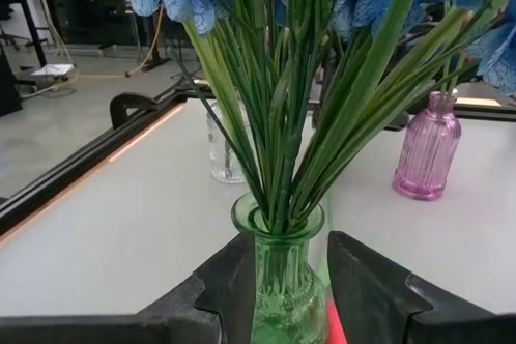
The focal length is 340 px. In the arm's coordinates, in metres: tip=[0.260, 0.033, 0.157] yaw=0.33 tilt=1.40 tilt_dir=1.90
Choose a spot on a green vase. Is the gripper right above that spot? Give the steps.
Green vase: pixel (285, 298)
Going straight down, the gripper lands: below the picture
Error right in the picture ≈ 0.005 m
Error up in the picture ≈ 0.048 m
Picture right, in the arm's axes = (cos(yaw), sin(yaw)) = (cos(0.33), sin(0.33)) = (0.946, 0.324)
Picture up, in the arm's axes = (-sin(yaw), cos(yaw)) = (-0.324, 0.946)
Move = error right · picture right + error up · picture up = 0.005 · (0.946, 0.324) + 0.048 · (-0.324, 0.946) = (-0.011, 0.047) m
New position = tip + move = (0.260, 0.033) + (-0.011, 0.047) = (0.249, 0.080) m
Length of the move = √((-0.011)² + 0.047²) = 0.048 m
Lined up (within 0.02 m)? 0.048 ≥ 0.02, so no
